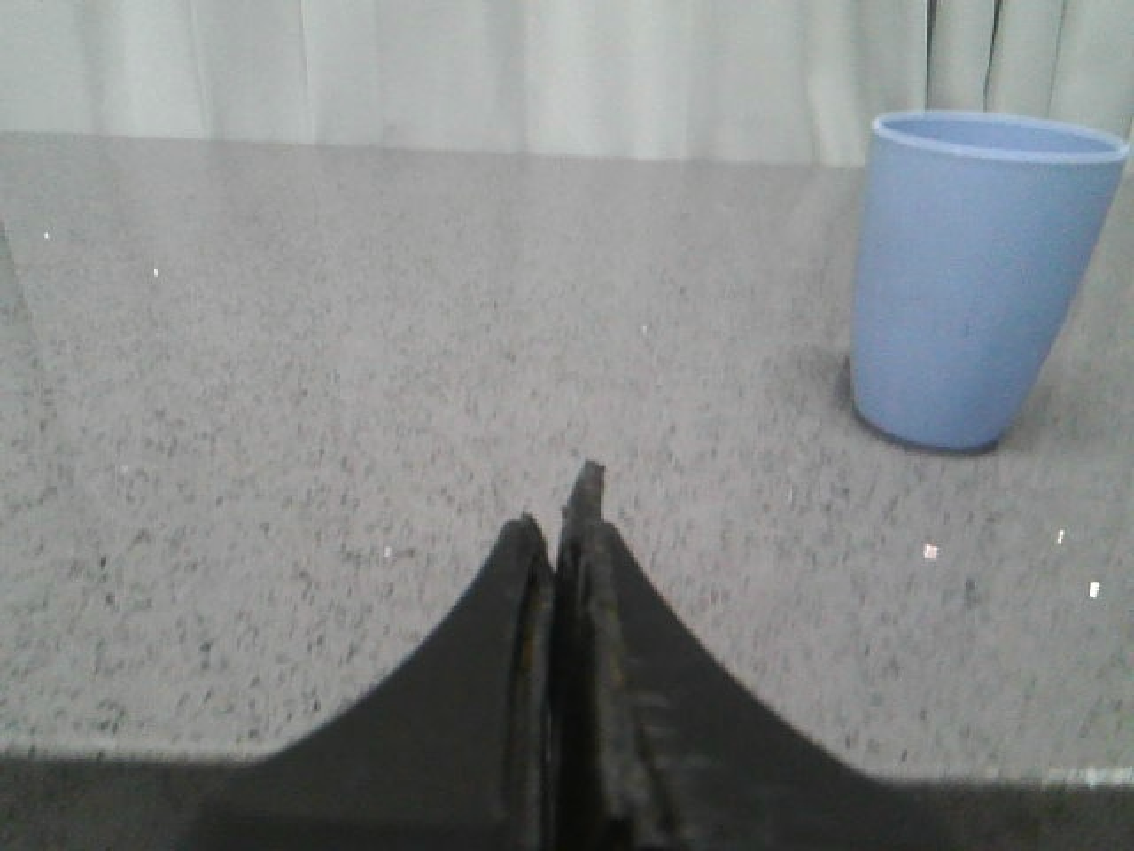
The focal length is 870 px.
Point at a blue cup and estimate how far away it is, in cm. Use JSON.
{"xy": [986, 208], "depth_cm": 26.5}
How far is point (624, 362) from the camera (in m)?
0.376
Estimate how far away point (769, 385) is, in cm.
36.1
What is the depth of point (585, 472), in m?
0.150
